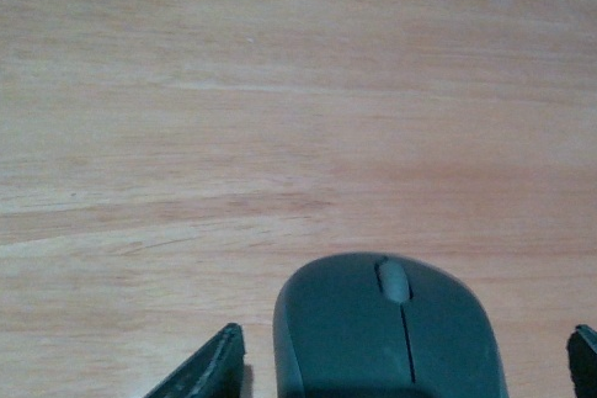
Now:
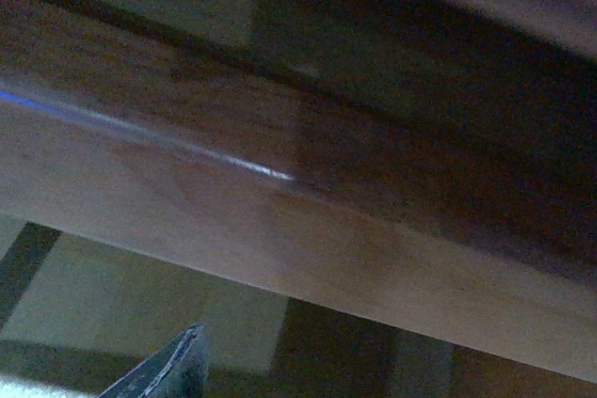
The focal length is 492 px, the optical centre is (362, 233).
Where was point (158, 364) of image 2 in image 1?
on the gripper
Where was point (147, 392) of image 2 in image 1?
on the gripper
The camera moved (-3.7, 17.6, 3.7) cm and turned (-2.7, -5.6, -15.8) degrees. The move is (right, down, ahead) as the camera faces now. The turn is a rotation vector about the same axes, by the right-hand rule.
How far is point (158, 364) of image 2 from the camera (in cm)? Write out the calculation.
In image 1: it moves with the camera, so can't triangulate
Estimated depth ≈ 8.5 cm
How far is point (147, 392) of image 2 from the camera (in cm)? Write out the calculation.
In image 1: it moves with the camera, so can't triangulate
Estimated depth ≈ 7.8 cm
